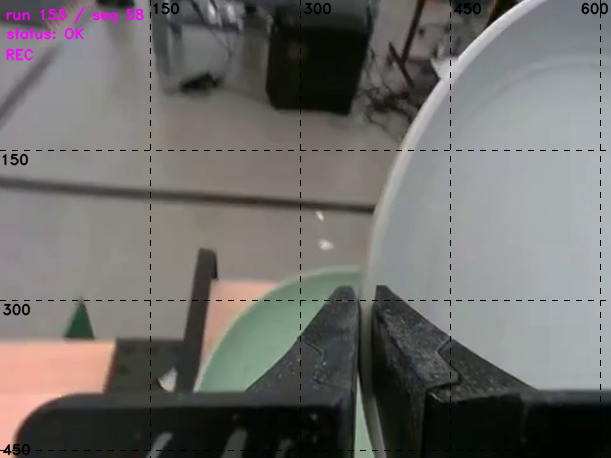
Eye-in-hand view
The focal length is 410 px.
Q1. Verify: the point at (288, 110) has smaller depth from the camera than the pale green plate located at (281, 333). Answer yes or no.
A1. no

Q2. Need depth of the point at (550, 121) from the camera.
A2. 0.117 m

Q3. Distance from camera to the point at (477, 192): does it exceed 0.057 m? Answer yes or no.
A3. yes

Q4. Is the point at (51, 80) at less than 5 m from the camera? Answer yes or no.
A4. yes

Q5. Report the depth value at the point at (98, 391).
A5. 0.369 m

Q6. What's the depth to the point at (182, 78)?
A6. 2.359 m

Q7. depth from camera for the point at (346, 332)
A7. 0.074 m

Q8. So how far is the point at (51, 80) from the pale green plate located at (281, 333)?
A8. 2.445 m

